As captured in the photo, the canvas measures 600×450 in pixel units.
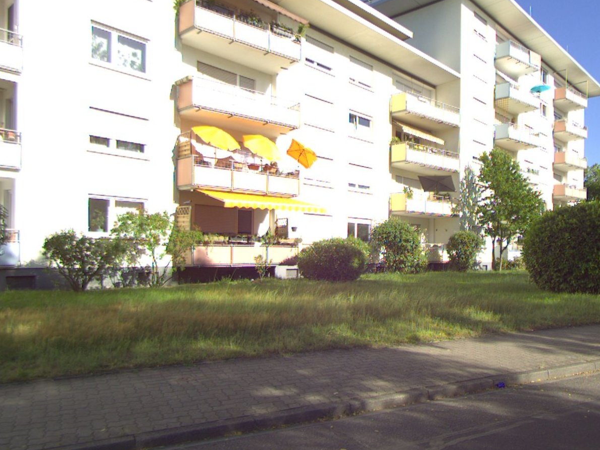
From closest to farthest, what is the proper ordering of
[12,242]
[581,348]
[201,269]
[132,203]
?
[581,348], [12,242], [132,203], [201,269]

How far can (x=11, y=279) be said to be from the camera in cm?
1555

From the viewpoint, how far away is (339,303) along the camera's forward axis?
355 inches

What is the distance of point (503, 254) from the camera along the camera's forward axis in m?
33.5

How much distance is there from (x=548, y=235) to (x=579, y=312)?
4.72m

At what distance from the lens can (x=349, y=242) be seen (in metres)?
18.7

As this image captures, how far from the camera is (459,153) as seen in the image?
31245 millimetres

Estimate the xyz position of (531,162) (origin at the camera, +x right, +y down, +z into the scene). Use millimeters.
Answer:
(19216, -5026, 40072)

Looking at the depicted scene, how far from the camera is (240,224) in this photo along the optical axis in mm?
21819

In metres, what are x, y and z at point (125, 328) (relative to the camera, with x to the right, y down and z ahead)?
(-2.42, 1.38, 7.12)

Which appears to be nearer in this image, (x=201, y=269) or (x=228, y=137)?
(x=228, y=137)

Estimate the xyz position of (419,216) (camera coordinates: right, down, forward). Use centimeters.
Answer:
(776, -51, 3174)

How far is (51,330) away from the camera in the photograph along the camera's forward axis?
21.9 ft

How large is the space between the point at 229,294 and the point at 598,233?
411 inches

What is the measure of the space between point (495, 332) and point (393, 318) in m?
1.74

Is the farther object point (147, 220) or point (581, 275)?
point (147, 220)

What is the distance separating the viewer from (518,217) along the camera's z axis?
30.2m

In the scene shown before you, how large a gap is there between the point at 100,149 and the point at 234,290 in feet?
27.2

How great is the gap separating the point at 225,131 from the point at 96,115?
14.0ft

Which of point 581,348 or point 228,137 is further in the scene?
point 228,137

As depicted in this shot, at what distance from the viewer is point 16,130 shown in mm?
15599

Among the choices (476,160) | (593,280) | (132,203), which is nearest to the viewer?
(593,280)

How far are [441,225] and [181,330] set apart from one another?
26721 mm
